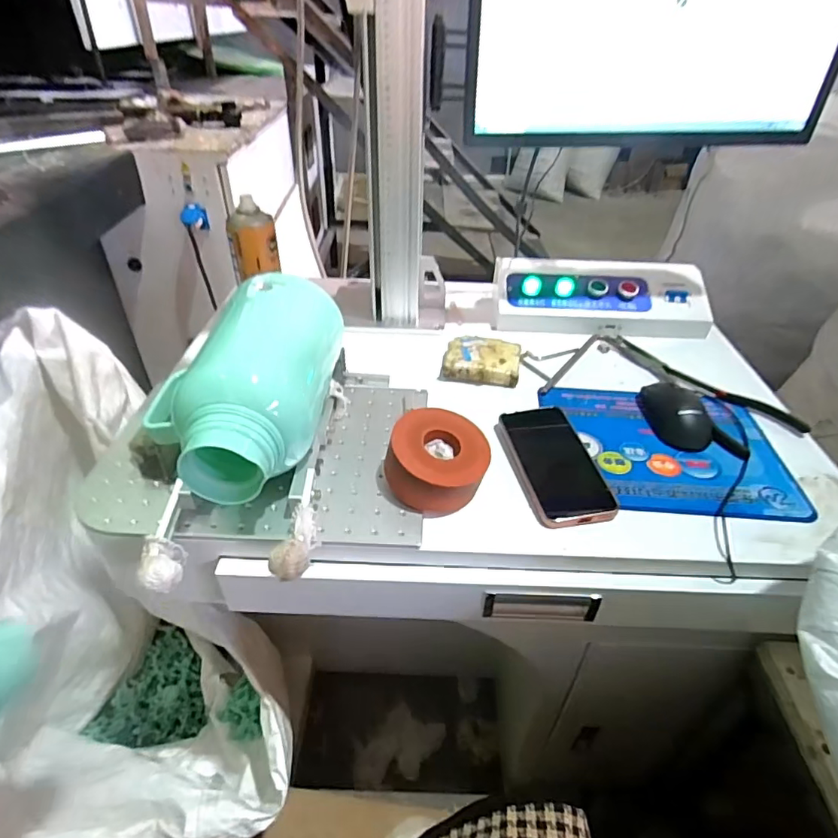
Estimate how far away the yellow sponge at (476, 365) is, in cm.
71.5
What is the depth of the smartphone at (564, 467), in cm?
56.7
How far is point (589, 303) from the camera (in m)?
0.787
